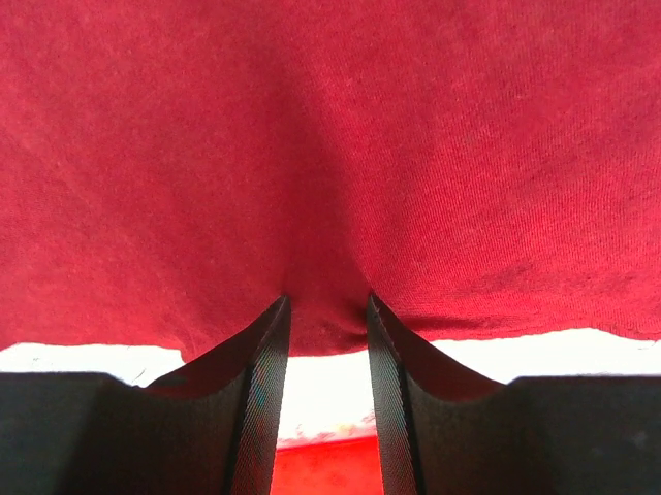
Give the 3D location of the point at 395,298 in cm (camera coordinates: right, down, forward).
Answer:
(2.2, 1.6, 13.8)

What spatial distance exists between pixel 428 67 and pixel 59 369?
8.03 inches

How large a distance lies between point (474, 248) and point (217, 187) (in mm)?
79

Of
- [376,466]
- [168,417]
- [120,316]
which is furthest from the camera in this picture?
[376,466]

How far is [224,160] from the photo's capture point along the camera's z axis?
113mm

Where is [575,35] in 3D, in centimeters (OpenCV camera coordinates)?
(5.3, -4.7, 8.6)

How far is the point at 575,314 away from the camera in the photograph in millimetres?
139

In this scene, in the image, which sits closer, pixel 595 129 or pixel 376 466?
pixel 595 129

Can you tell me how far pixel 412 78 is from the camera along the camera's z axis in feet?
0.31

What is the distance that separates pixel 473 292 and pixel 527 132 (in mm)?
54

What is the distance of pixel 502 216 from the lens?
0.12 metres

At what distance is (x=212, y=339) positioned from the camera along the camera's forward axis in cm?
16.5

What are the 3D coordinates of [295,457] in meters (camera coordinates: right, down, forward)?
(-0.021, 0.121, 0.237)

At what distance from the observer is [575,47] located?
0.289 ft

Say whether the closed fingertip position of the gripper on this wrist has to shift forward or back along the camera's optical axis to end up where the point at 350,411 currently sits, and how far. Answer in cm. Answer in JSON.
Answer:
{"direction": "forward", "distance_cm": 5.8}

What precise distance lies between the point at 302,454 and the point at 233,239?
0.533 ft

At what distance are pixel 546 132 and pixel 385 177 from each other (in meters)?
0.04

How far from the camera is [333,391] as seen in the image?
0.19 m

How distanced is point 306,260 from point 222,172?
1.52 inches

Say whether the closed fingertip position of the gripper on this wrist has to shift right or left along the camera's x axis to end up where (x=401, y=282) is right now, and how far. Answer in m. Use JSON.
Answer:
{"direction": "right", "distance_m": 0.024}

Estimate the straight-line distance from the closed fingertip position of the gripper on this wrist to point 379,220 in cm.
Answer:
4.4

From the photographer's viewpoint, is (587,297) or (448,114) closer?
(448,114)

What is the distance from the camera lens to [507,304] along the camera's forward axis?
0.14m

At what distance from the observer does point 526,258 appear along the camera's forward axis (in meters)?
0.12

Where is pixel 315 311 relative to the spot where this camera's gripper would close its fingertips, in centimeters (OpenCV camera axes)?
(-0.4, 0.3, 0.0)

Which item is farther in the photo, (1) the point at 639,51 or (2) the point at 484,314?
(2) the point at 484,314

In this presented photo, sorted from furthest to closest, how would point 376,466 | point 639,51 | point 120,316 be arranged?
point 376,466, point 120,316, point 639,51
